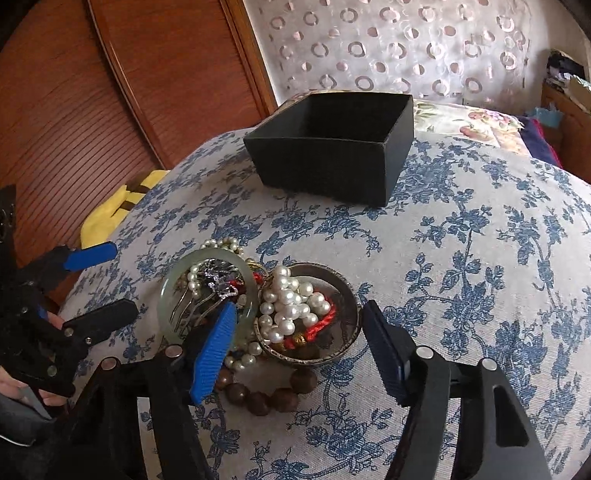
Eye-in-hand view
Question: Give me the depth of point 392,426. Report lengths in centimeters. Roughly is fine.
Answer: 8 centimeters

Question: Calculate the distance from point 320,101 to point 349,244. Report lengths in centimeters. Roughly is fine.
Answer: 19 centimeters

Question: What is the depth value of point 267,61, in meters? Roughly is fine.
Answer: 1.79 meters

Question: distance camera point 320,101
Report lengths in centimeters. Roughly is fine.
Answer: 25 centimeters

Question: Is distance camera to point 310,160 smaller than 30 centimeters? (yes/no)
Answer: Yes

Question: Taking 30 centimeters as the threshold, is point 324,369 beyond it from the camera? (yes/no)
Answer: No

